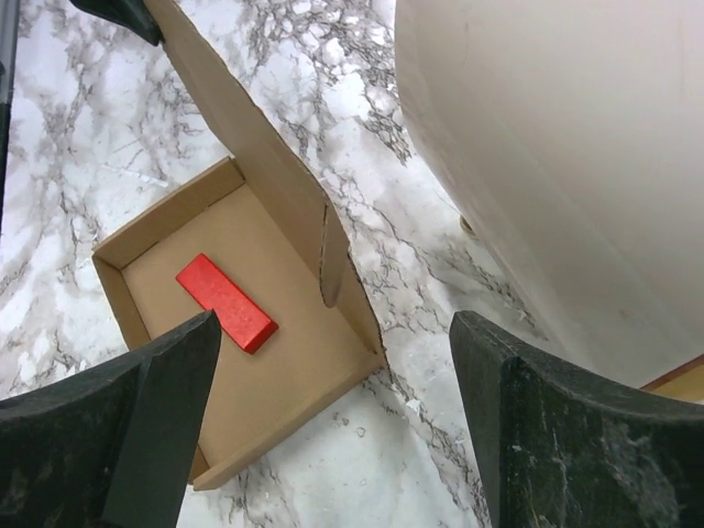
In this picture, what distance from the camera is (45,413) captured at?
0.066 meters

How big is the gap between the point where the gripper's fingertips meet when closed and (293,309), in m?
0.170

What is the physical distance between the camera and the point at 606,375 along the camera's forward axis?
137 millimetres

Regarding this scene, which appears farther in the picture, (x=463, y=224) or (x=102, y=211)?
(x=102, y=211)

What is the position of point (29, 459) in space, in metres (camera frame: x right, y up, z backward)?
(-0.046, -0.028, -0.061)

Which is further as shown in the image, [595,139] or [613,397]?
[595,139]

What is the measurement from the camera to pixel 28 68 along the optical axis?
535 millimetres

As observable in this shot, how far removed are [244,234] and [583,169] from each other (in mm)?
283

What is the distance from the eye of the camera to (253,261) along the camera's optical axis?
0.339 meters

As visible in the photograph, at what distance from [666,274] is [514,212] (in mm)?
60

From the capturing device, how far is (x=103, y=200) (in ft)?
1.328

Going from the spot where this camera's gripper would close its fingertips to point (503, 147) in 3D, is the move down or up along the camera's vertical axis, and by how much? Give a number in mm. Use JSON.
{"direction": "up", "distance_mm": 57}

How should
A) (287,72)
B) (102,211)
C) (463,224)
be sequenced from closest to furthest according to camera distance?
1. (463,224)
2. (102,211)
3. (287,72)

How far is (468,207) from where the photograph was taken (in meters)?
0.207

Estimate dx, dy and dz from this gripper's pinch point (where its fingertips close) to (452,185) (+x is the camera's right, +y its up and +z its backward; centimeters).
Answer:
(5.4, 5.7, -6.0)

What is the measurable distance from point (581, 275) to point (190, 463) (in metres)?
0.125

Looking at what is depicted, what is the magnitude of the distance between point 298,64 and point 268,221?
18.6cm

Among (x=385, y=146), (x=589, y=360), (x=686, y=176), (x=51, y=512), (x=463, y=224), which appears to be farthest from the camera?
(x=385, y=146)

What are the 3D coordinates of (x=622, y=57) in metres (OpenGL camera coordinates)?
(0.061, 0.047, -0.097)

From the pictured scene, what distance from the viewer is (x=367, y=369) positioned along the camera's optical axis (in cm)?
27.3

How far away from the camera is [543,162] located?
0.408 feet

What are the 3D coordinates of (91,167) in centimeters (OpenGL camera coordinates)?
(-26.2, 9.8, -42.9)

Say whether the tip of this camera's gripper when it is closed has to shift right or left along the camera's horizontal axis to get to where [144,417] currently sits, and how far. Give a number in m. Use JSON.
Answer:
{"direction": "left", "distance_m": 0.039}

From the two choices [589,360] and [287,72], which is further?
[287,72]

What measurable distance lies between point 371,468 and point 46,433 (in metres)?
0.225

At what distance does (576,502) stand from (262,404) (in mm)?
244

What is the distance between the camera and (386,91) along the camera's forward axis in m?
0.393
